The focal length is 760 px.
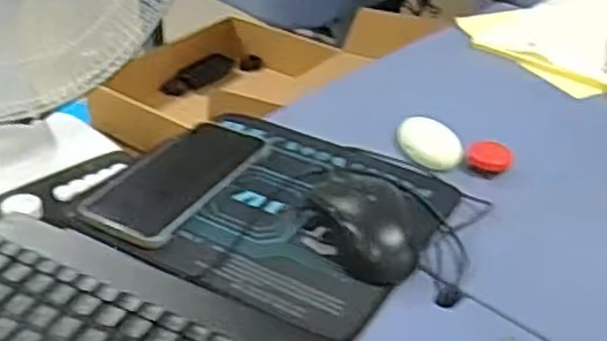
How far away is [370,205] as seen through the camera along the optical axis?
1.767ft

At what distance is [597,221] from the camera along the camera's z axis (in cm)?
59.8

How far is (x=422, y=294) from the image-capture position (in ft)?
1.67

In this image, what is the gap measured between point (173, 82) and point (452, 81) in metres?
0.67

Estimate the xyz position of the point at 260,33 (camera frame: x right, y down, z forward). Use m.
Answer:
(-0.084, -0.267, 1.475)

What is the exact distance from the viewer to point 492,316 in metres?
0.50

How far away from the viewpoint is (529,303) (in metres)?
0.51

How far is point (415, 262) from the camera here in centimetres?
52.9

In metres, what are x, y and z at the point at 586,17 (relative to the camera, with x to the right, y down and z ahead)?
(0.333, -0.180, 0.902)

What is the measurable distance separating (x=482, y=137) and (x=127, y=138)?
64.7 cm

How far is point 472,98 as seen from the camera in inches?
30.45

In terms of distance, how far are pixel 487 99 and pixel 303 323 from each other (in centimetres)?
38.3

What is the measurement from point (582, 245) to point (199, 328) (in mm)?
298

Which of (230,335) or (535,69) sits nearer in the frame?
(230,335)

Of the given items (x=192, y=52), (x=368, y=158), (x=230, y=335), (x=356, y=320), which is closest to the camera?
(x=230, y=335)

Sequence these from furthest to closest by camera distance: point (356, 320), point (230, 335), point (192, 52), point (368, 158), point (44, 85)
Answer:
point (192, 52) > point (44, 85) > point (368, 158) > point (356, 320) > point (230, 335)

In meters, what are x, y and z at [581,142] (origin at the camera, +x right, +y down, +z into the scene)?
(0.253, -0.026, 0.701)

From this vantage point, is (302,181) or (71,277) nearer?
(71,277)

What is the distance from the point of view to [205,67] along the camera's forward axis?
55.35 inches

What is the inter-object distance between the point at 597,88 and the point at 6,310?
0.59 m

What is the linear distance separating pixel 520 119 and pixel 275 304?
363mm

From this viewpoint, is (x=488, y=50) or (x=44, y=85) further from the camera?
(x=44, y=85)

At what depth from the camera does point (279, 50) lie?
58.20 inches
